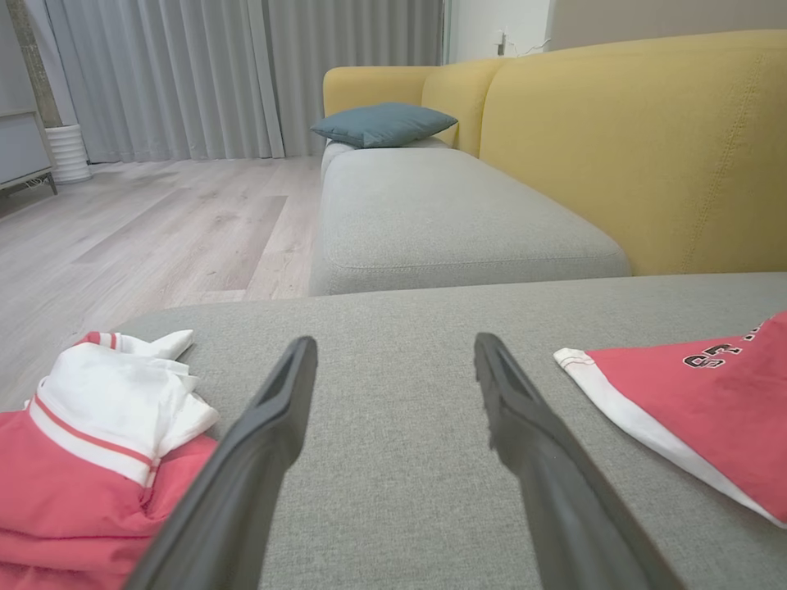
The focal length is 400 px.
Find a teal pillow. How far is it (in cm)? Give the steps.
Pixel: (391, 124)
Edge pixels: (311, 127), (456, 122)
Size in the image = √((456 − 311)² + (127 − 122)²) = 145 px
True size ≈ 65.1 cm
Depth = focal length × true size / size in the image = 400 × 65.1 / 145 = 179.6 cm
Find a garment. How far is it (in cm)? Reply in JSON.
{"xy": [774, 408], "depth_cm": 22.3}
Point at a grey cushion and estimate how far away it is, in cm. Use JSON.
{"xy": [435, 222], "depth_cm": 73.8}
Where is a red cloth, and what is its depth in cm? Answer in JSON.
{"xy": [23, 519], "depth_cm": 19.7}
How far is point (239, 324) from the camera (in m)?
0.421
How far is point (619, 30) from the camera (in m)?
1.209
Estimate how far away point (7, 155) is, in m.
2.076
